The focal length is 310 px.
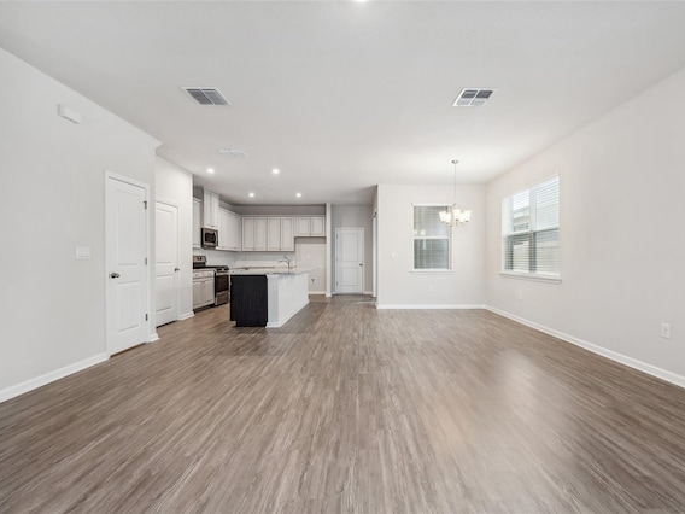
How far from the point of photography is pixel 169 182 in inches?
214

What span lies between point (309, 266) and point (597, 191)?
763 centimetres

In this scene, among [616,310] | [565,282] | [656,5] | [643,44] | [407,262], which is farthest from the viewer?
[407,262]

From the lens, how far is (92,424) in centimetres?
221

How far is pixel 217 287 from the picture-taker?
763 centimetres

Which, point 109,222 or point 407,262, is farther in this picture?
point 407,262

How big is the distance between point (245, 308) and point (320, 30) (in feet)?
13.5

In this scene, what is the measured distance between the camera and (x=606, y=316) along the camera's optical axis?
3.36 m

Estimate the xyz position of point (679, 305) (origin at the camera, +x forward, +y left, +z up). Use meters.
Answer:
(2.57, -2.99, -0.43)

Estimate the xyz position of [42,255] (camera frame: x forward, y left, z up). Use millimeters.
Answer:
(2928, 2660, 19)

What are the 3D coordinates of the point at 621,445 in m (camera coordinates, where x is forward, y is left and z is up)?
(1.74, -1.65, -1.11)

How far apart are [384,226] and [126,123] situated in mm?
4644

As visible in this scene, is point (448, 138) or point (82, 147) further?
point (448, 138)

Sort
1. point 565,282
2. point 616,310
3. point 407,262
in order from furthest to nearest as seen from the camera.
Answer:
point 407,262, point 565,282, point 616,310

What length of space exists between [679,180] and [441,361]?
2.72 metres

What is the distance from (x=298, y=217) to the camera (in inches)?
375

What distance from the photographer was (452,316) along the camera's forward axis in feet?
19.0

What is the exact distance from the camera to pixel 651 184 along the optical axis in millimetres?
2820

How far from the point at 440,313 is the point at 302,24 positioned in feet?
17.6

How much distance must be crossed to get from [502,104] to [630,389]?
2912mm

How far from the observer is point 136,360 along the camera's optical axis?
358 centimetres

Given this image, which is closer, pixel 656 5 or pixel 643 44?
pixel 656 5

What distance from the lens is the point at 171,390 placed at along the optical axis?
273 cm
